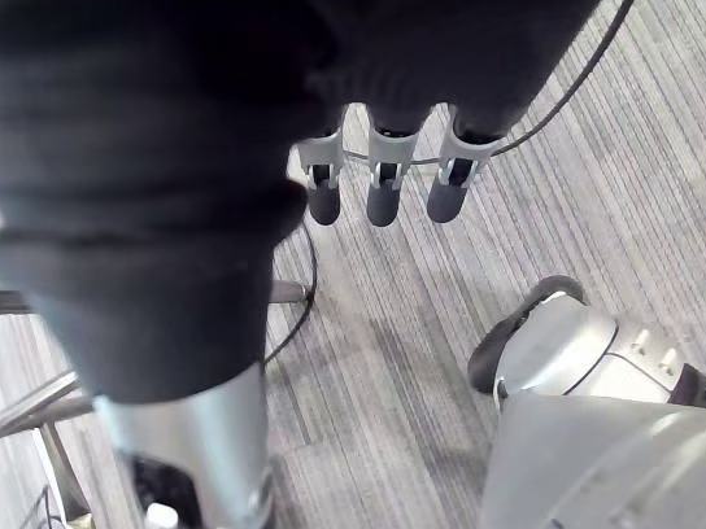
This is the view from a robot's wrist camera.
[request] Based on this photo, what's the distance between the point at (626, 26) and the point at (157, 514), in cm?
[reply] approx 71.8 cm
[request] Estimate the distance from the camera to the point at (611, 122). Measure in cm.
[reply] I'd say 55.4 cm.
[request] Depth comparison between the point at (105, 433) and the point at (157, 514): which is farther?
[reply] The point at (105, 433) is more distant.
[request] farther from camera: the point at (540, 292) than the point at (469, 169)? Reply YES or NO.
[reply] YES.
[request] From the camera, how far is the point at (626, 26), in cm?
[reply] The point at (626, 26) sits about 56.0 cm away.
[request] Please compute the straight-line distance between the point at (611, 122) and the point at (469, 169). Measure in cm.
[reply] Best guess: 52.1 cm.
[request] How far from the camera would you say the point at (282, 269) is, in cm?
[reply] Its depth is about 62.7 cm.
